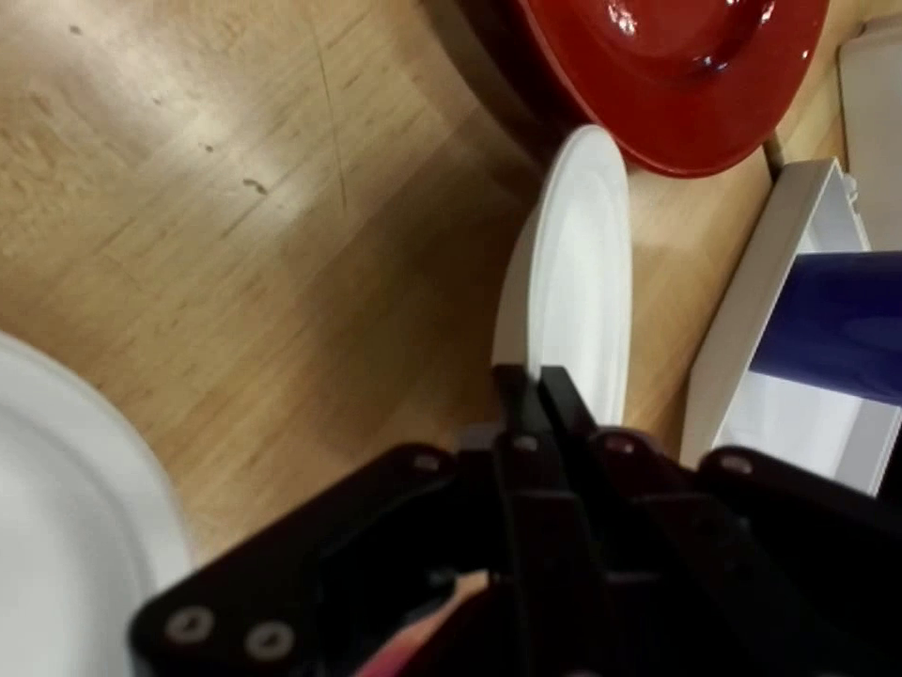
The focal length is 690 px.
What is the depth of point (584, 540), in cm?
9.3
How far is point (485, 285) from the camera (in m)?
0.23
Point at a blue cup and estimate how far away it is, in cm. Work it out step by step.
Location: (886, 332)
Edges: (880, 252), (880, 401)
Span in pixels = 401 - 252 = 149 px
Actual span ~ 6.8 cm
Depth = focal length * actual span / span in pixels = 690 * 6.8 / 149 = 31.5 cm
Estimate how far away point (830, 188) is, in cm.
36.1
